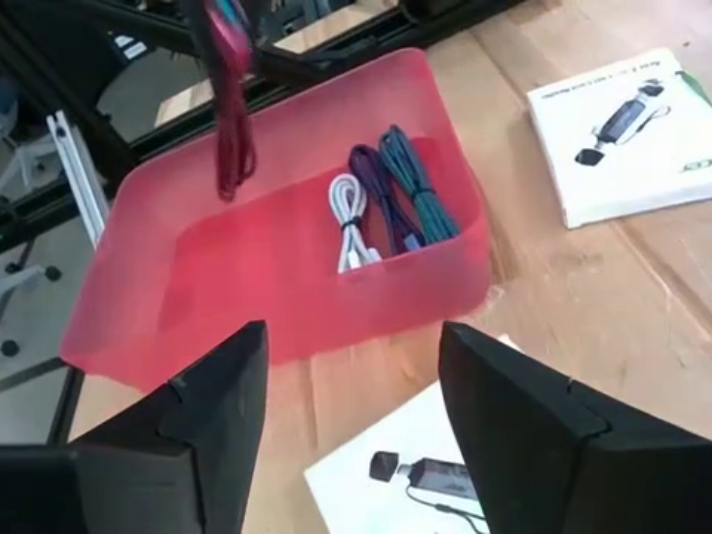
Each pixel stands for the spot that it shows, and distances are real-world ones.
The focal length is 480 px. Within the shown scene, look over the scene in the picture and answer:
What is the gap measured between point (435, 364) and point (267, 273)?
144 millimetres

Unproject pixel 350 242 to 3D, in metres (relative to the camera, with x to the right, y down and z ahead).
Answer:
(-0.004, -0.016, 0.311)

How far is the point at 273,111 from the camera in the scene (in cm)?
35.4

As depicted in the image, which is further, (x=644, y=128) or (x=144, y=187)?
(x=144, y=187)

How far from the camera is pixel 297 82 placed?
45.5 centimetres

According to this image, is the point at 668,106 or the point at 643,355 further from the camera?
the point at 668,106

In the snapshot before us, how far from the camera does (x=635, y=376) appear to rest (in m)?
0.218

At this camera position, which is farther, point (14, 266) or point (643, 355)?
point (14, 266)

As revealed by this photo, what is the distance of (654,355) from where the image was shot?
0.220m

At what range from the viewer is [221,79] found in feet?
0.549

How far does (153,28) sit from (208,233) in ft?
0.613

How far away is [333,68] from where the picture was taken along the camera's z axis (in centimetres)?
45.3

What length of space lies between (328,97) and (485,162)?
12.1 centimetres

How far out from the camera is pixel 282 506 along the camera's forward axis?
237 millimetres

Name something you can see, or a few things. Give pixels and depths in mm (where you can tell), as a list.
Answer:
- pink bin (155, 282): 365 mm
- purple cable (374, 196)
- teal cable (416, 187)
- braided cable (227, 89)
- coiled white cable (353, 223)

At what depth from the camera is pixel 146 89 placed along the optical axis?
9.467ft

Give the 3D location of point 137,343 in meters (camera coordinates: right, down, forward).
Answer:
(-0.123, 0.043, 0.263)

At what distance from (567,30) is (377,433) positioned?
0.344 metres
